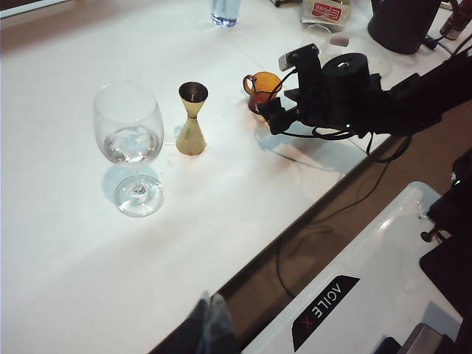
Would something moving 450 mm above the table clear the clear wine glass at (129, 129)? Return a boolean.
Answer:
true
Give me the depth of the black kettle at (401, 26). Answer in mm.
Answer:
811 mm
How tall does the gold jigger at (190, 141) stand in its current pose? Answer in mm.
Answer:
124 mm
